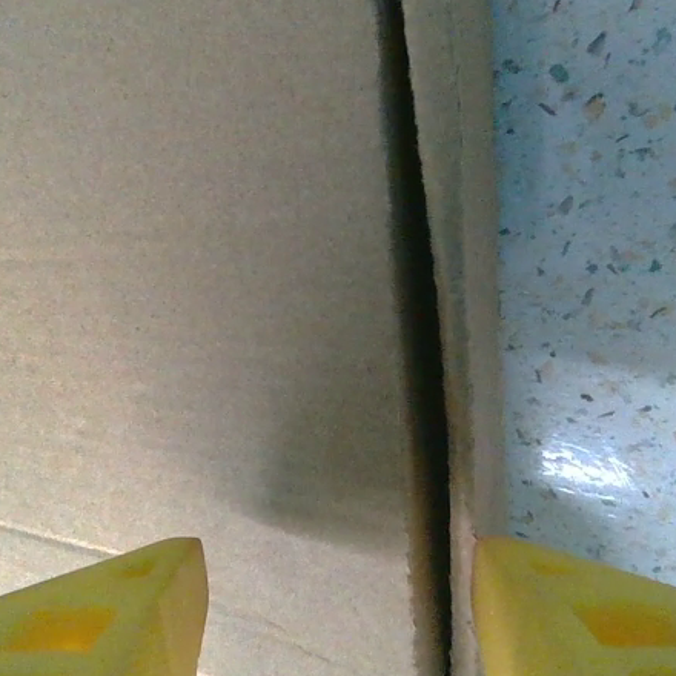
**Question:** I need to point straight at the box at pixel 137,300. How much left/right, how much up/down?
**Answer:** 4.5 centimeters to the left / 2.1 centimeters up.

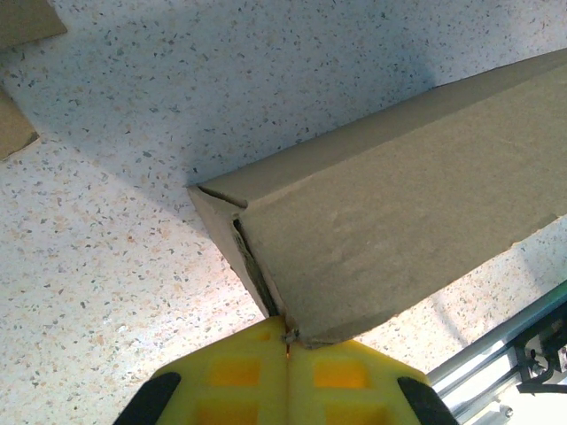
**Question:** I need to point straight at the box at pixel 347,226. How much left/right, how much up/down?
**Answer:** 1.4 centimeters to the right / 3.2 centimeters up.

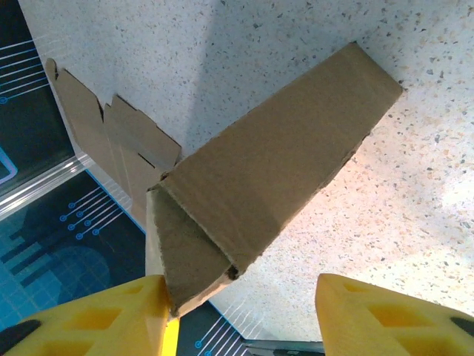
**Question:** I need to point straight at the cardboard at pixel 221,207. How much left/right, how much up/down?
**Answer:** 0.7 centimeters to the left / 2.3 centimeters up.

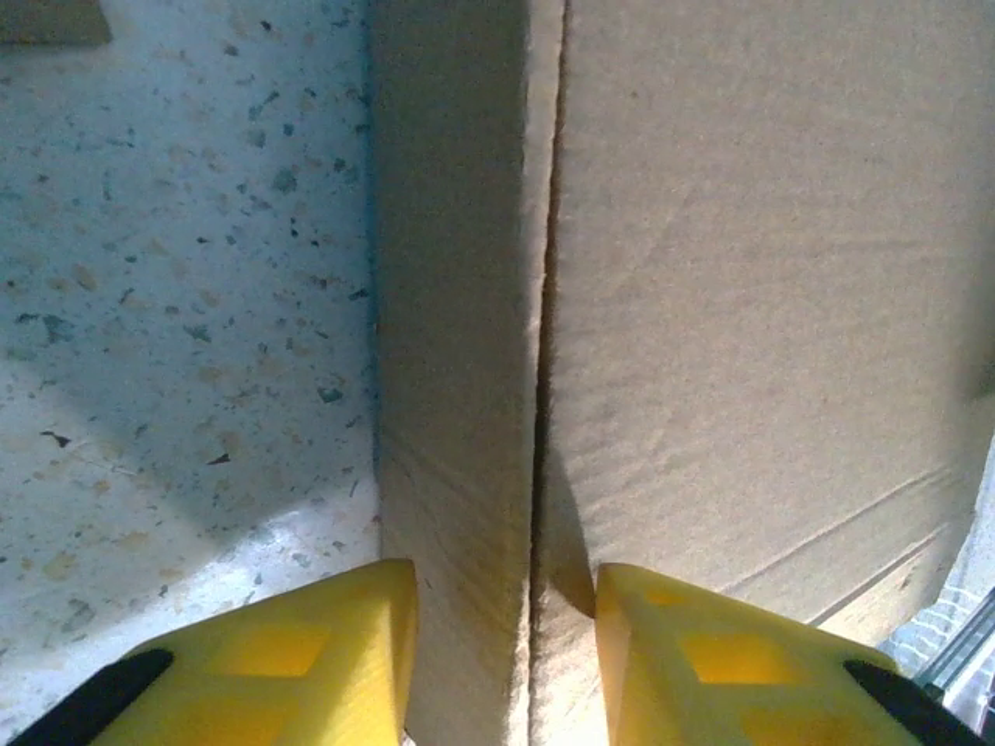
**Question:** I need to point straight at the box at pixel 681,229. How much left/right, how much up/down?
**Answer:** 2.5 centimeters to the right / 5.2 centimeters up.

